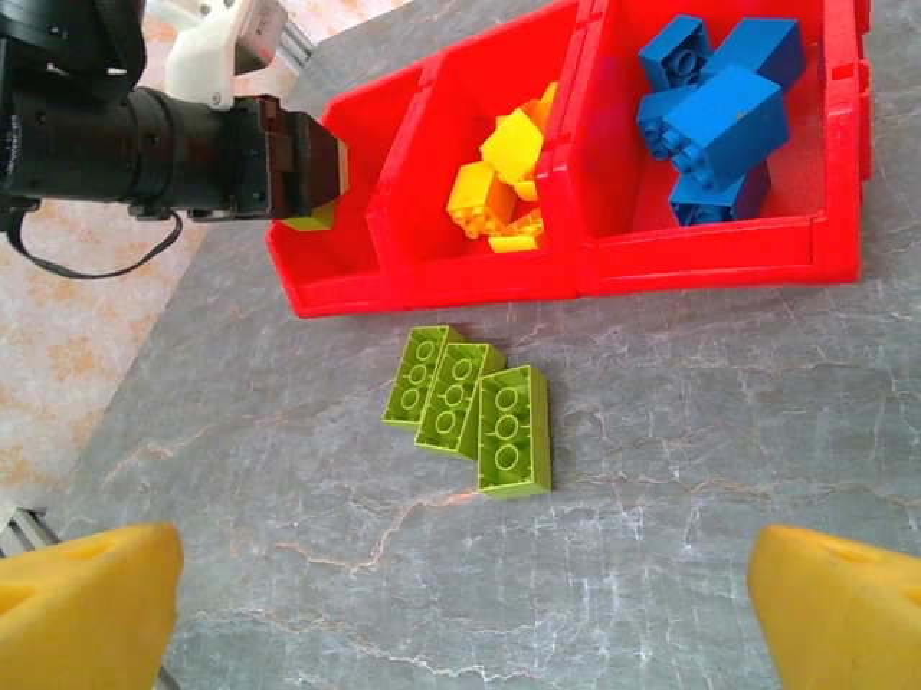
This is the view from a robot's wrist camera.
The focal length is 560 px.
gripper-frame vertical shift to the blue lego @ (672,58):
Up 8 centimetres.
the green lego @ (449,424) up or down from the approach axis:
Down.
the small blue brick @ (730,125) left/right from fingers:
Right 11 centimetres.
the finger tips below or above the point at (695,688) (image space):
Above.
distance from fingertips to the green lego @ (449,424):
23 centimetres.
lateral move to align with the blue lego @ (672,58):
Right 11 centimetres.
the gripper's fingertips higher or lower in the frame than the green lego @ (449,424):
Lower.
